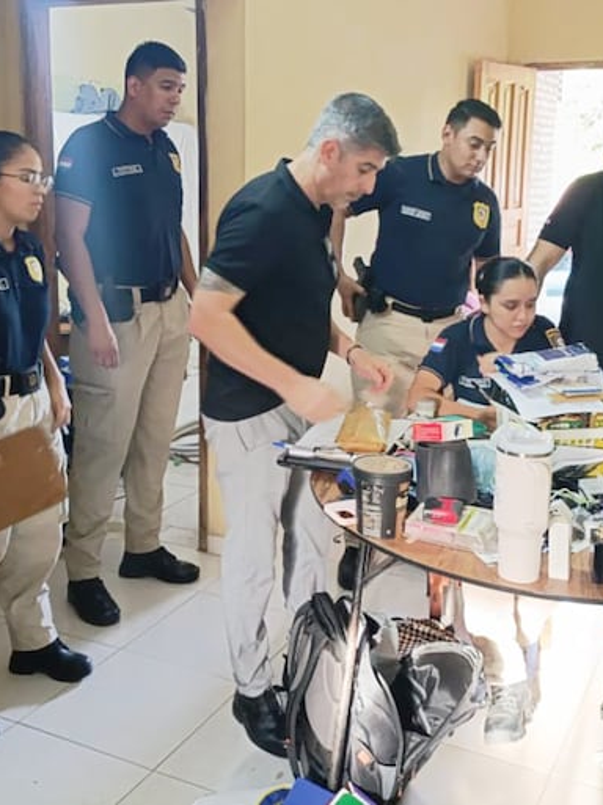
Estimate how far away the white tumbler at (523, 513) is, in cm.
161.1
